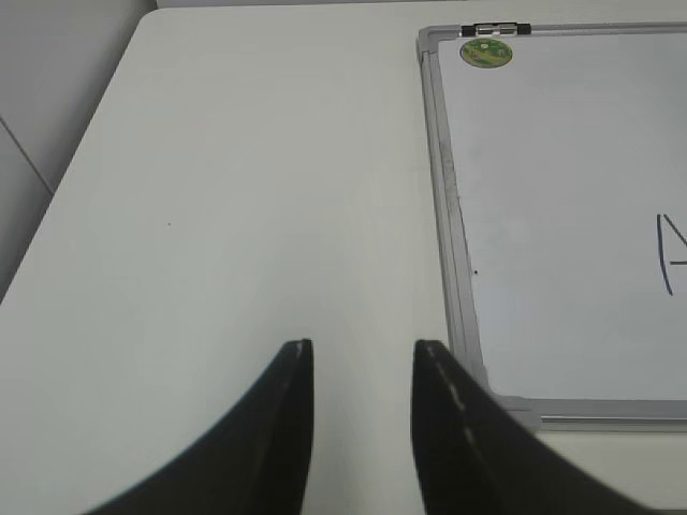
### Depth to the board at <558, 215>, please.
Maybe 17.2 in.

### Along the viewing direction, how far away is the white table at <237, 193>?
18.7 in from the camera.

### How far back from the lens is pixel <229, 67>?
Estimated at 23.7 in.

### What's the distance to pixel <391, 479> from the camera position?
Somewhere near 12.6 in.

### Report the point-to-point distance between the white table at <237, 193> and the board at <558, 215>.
Just about 10.9 in.

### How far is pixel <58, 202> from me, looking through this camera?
18.8 in.

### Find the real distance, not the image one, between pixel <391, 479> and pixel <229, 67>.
I get 18.5 in.

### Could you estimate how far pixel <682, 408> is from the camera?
I'd say 13.1 in.

